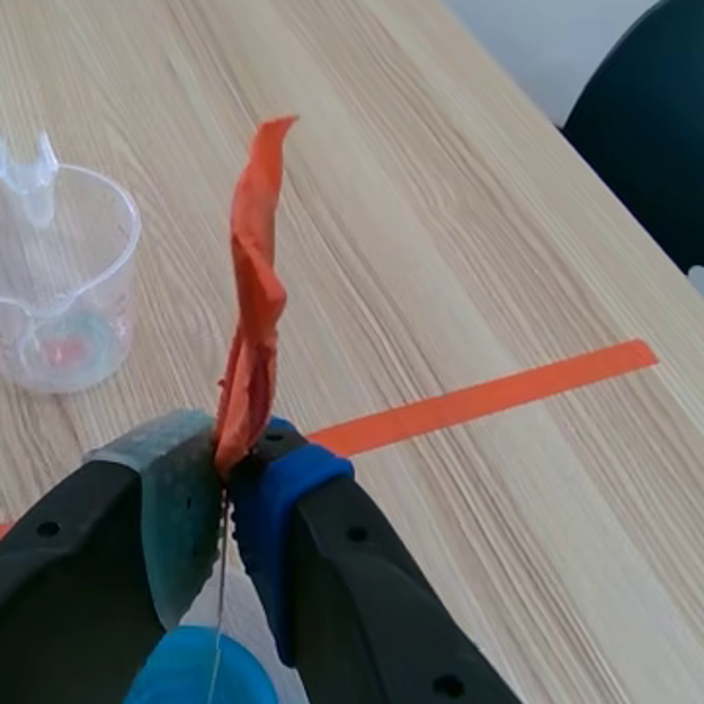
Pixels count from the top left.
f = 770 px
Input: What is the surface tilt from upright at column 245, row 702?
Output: ~56°.
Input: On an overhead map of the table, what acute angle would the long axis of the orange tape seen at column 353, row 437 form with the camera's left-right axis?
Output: ~23°.
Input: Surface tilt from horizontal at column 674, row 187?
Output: ~78°.
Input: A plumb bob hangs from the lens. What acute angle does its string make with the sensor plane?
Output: ~51°.
